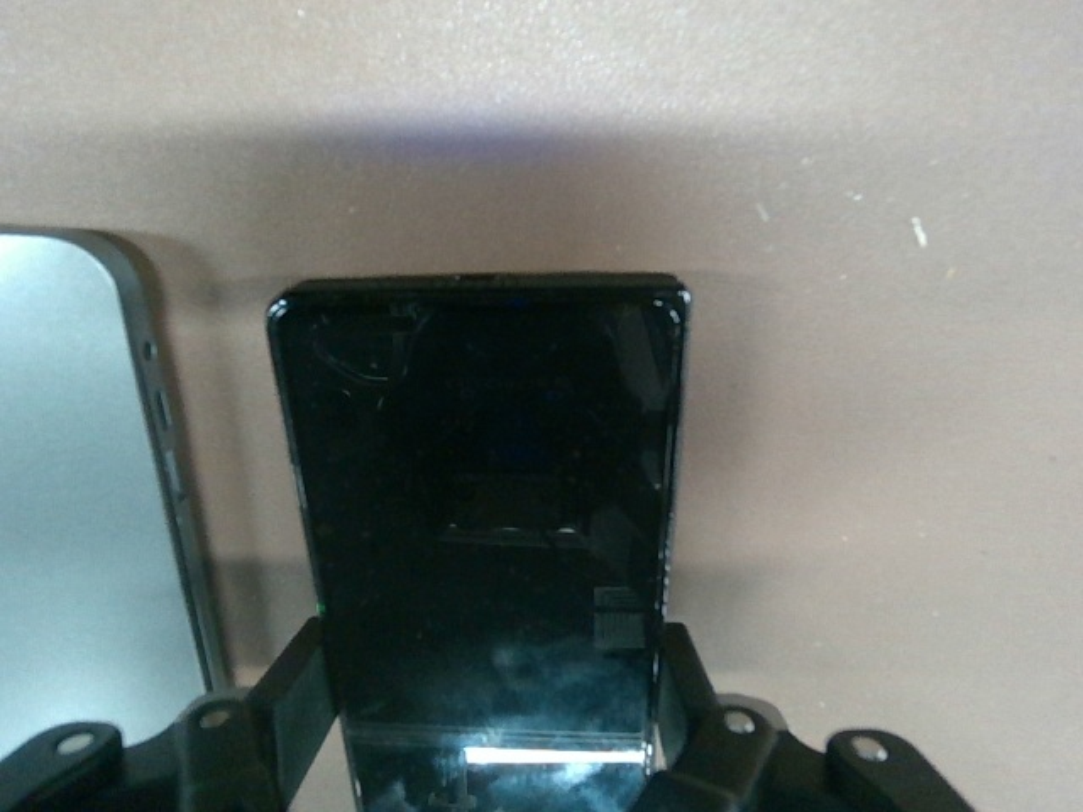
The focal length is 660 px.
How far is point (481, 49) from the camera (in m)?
0.108
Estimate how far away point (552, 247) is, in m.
0.121
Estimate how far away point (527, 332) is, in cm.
10.5
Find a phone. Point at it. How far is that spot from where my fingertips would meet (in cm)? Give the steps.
Where the fingertips would meet: pixel (502, 647), depth: about 16.4 cm
Phone: pixel (483, 422), depth: about 11.1 cm
Ahead = object depth - fingertip depth = 11.1 - 16.4 = -5.3 cm
Right of the fingertips: about 0.0 cm
Down from the fingertips: about -5.7 cm
Distance = sqrt(ahead^2 + right^2 + down^2) = sqrt((-5.3)^2 + 0.0^2 + (-5.7)^2) = 7.8 cm
